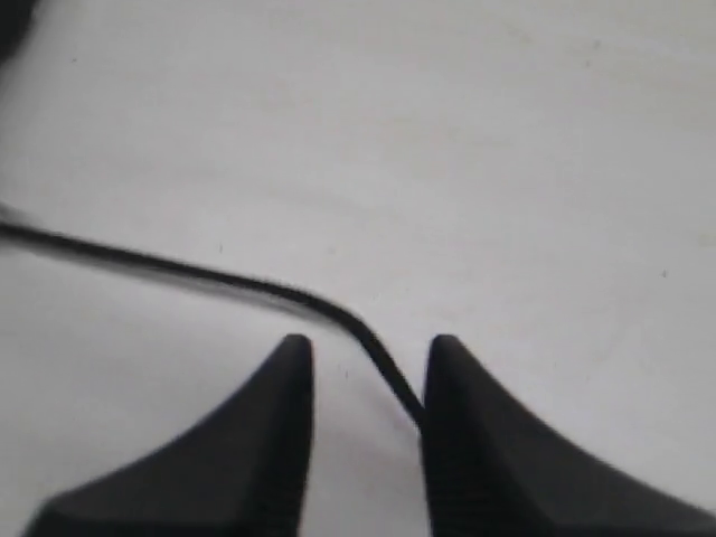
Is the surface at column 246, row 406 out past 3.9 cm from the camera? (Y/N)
Y.
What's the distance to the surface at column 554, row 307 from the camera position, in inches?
Relative to the camera, the surface at column 554, row 307 sits at a depth of 10.3 in.
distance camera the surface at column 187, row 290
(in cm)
In this image, the depth of the surface at column 187, row 290 is roughly 26.6 cm.
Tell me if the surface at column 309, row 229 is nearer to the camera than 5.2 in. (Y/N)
N.
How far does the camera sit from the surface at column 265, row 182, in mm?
In this image, the depth of the surface at column 265, row 182 is roughly 279 mm.
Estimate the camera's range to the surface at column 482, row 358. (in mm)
The surface at column 482, row 358 is at a depth of 257 mm.
